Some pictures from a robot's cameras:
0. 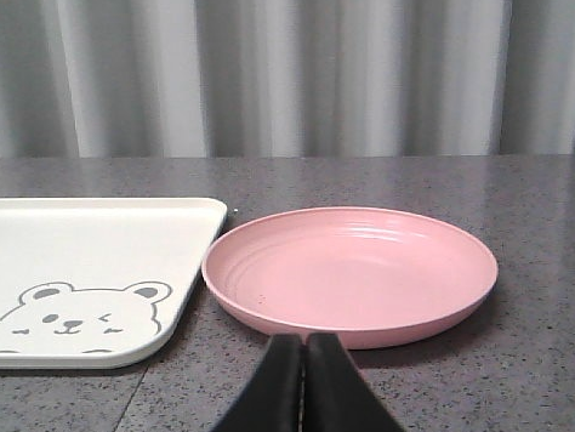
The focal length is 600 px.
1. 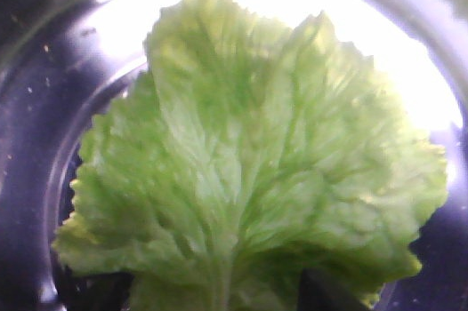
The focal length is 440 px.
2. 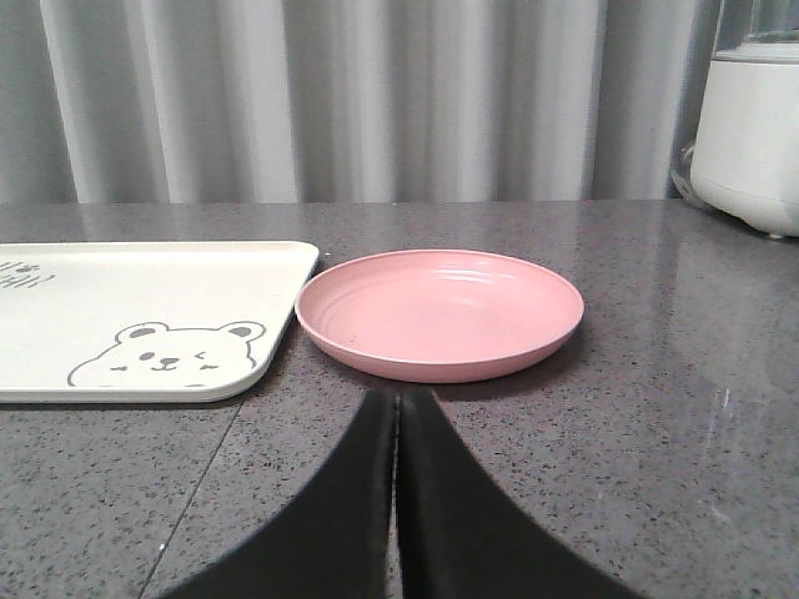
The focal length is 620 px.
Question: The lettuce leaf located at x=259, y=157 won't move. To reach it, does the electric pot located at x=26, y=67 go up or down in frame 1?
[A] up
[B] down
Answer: [B]

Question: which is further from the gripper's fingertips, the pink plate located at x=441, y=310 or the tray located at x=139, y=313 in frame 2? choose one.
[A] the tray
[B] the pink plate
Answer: [A]

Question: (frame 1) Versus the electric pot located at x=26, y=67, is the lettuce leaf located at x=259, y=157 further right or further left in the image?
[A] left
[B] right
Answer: [B]

